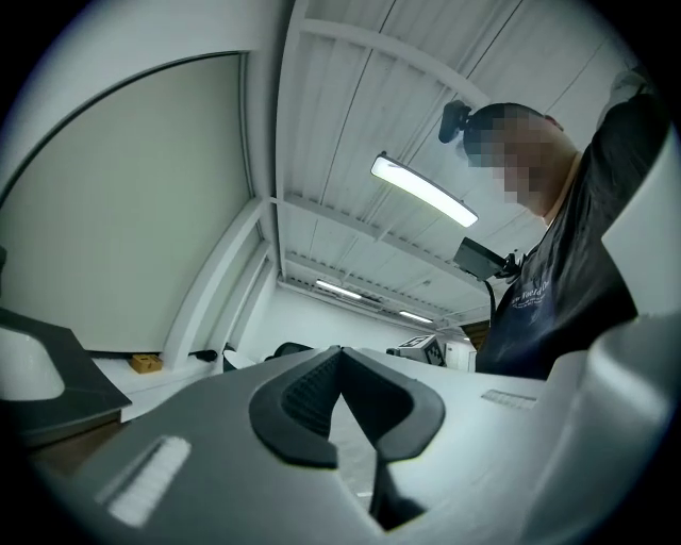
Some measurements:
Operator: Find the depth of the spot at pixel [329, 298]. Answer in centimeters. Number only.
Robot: 478.7
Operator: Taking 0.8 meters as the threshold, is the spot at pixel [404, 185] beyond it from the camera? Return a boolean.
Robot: true
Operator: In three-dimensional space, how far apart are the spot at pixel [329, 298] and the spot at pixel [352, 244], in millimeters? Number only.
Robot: 2496
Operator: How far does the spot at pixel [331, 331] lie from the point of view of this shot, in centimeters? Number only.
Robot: 463.8
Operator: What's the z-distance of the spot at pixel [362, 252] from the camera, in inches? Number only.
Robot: 112.7
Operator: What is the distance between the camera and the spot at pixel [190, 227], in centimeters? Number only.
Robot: 102.6
